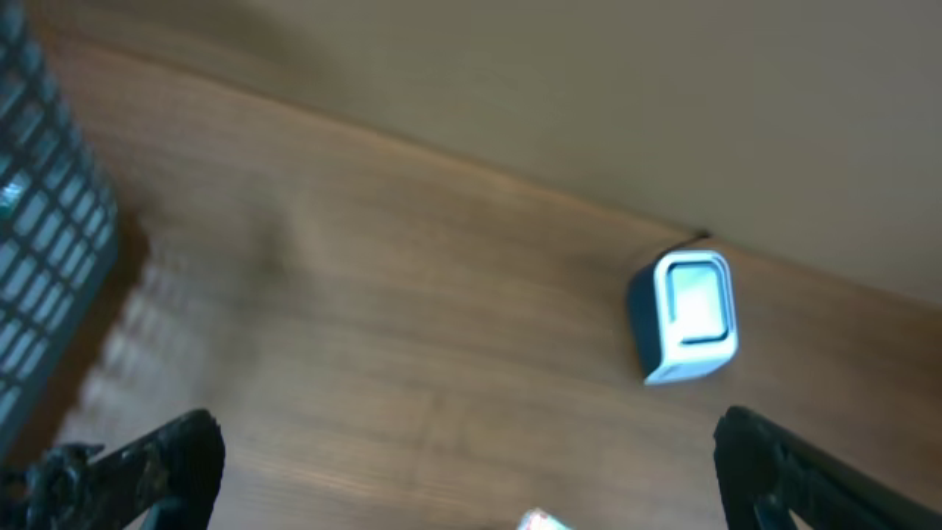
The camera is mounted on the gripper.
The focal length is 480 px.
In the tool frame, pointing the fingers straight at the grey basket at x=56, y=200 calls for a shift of 28.9 cm to the left and 3.2 cm down.
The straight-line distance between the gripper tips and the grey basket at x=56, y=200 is 38.0 cm.
